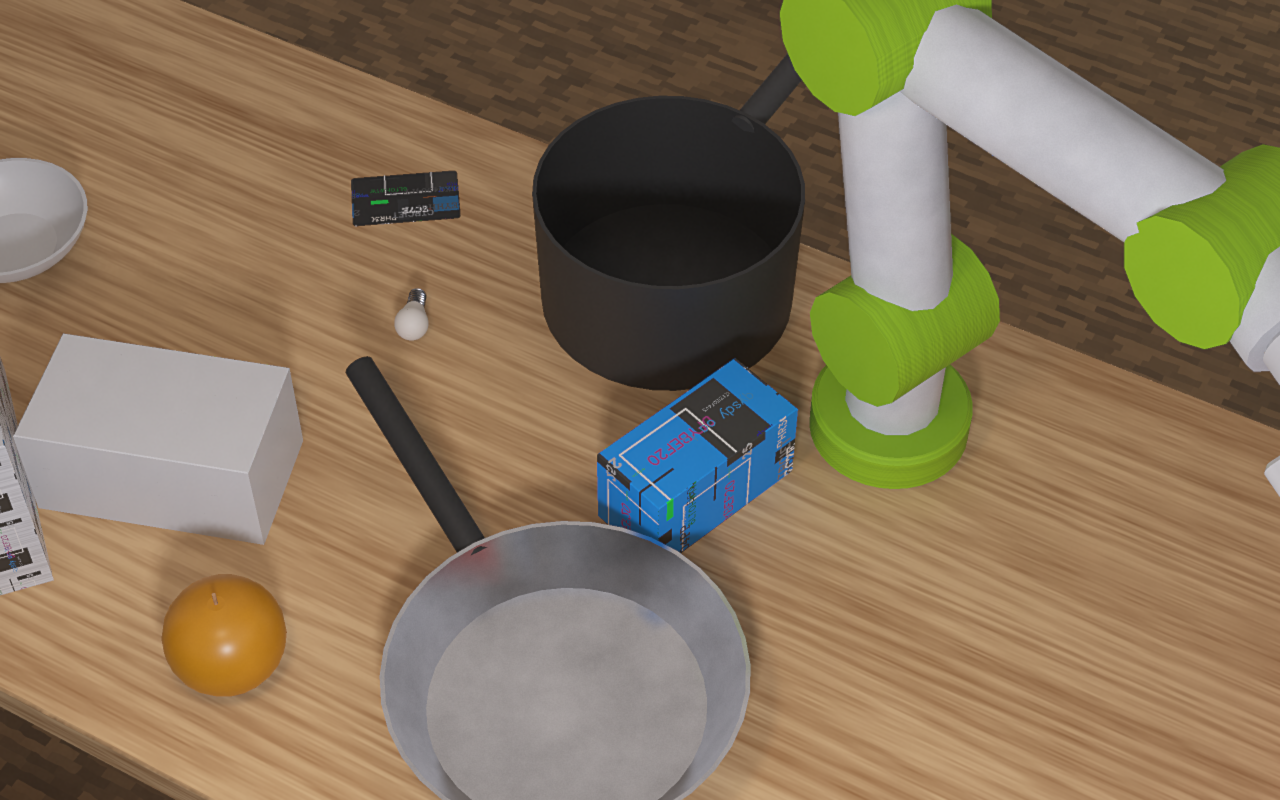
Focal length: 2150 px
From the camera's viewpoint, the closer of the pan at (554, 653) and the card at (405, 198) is the pan.
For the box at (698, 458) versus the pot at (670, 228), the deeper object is the pot.
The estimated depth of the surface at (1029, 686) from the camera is 1.44 m.
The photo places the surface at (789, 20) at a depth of 1.33 m.
